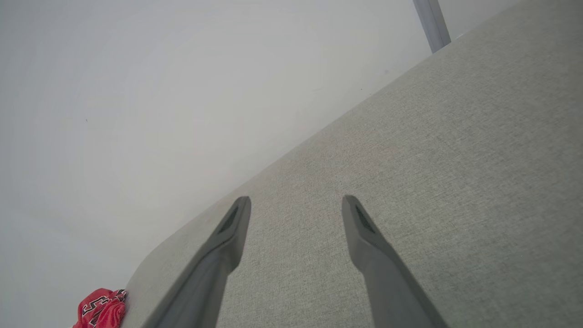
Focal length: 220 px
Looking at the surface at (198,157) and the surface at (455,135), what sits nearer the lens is the surface at (455,135).
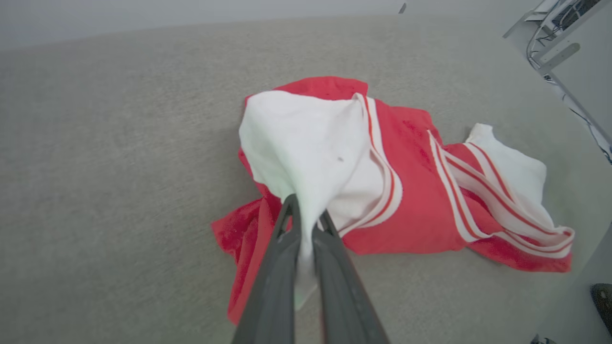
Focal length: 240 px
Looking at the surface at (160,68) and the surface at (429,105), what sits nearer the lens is the surface at (160,68).
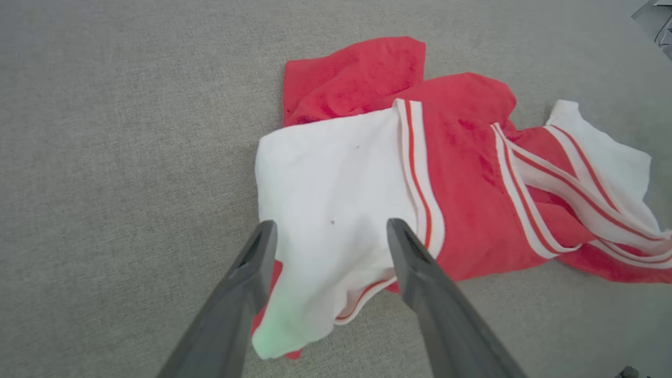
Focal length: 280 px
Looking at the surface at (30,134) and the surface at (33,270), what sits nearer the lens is the surface at (33,270).
